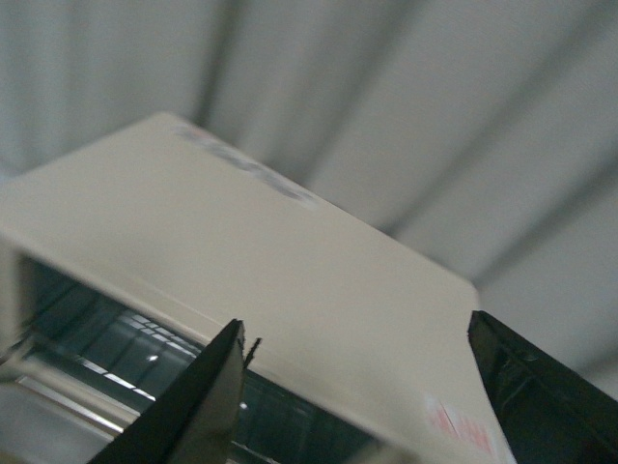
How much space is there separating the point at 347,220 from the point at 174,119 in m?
0.173

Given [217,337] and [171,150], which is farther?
[171,150]

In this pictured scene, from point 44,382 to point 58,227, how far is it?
0.596 ft

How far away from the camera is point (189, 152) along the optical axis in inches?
12.24

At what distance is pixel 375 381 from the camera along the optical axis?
24.0 centimetres

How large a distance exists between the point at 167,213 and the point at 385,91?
0.659ft

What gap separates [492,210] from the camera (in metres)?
0.334

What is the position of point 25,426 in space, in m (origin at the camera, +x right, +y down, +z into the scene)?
(-0.223, 0.149, 0.300)

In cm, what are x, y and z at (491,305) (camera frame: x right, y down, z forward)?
(18.1, 6.9, 38.1)

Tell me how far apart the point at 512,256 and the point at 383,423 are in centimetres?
20.8

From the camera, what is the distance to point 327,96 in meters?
0.339

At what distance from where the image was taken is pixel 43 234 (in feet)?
0.668

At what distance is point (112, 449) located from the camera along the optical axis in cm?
6.1

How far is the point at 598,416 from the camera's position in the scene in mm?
65

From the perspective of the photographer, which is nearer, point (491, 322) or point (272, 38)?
point (491, 322)

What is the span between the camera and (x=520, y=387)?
0.257ft

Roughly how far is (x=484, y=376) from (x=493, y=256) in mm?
292

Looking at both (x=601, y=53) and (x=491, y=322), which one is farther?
(x=601, y=53)

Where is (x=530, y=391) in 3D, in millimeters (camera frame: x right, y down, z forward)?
(44, 31, 76)

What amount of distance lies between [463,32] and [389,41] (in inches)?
2.11

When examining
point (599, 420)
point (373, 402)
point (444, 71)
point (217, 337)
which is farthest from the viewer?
point (444, 71)

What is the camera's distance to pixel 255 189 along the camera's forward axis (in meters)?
0.318

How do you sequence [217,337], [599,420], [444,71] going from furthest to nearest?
[444,71]
[217,337]
[599,420]
